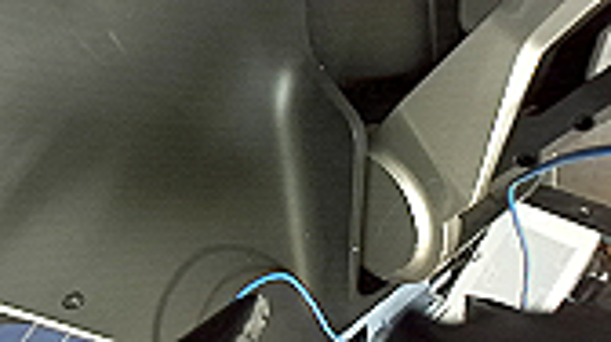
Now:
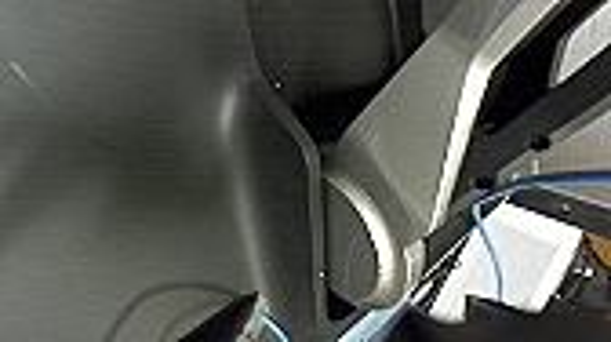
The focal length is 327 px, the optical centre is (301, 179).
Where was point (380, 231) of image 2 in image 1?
[420, 205]
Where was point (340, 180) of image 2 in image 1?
[384, 158]
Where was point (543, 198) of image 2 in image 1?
[565, 202]
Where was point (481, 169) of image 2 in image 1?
[524, 147]
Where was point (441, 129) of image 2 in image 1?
[489, 107]
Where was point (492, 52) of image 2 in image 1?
[544, 36]
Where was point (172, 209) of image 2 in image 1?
[228, 176]
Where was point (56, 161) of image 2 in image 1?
[137, 123]
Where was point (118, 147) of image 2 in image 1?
[188, 114]
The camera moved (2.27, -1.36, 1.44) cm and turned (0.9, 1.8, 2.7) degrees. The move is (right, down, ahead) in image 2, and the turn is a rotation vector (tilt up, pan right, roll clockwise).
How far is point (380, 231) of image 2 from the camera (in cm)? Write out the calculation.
Match in image 1: (420, 205)
Lens distortion: small
Without the rotation = (420, 205) rotated by (-0.9, -1.8, -2.7) degrees = (410, 205)
Parallax in x = 410 - 380 = 30 px
Pixels from centre = 410 - 301 = 109 px
Depth = (focal length * move right - pixels from centre * move ahead) / parallax = (327 * 2.27 - 109 * 1.44) / 30 = (742.29 - 156.96) / 30 = 585.33 / 30 = 19.5 cm
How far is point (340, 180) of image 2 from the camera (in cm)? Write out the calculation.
Match in image 1: (384, 158)
Lens distortion: small
Without the rotation = (384, 158) rotated by (-0.9, -1.8, -2.7) degrees = (372, 160)
Parallax in x = 372 - 340 = 32 px
Pixels from centre = 372 - 301 = 71 px
Depth = (focal length * move right - pixels from centre * move ahead) / parallax = (327 * 2.27 - 71 * 1.44) / 32 = (742.29 - 102.24) / 32 = 640.05 / 32 = 20.0 cm
